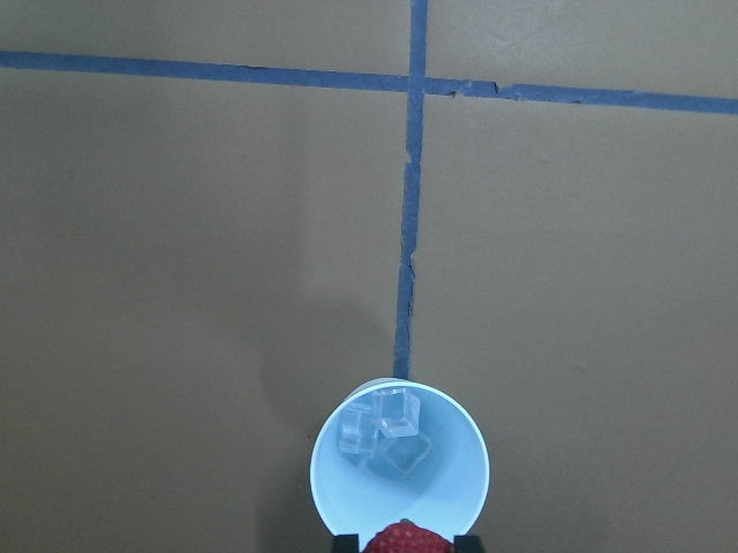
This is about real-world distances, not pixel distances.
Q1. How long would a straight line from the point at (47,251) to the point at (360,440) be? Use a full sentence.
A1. A straight line from the point at (47,251) to the point at (360,440) would be 20.9 centimeters long.

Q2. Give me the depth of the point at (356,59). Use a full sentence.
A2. The point at (356,59) appears at a camera distance of 31.9 centimeters.

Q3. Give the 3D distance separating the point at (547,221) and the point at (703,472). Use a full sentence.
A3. A straight line from the point at (547,221) to the point at (703,472) would be 17.8 centimeters long.

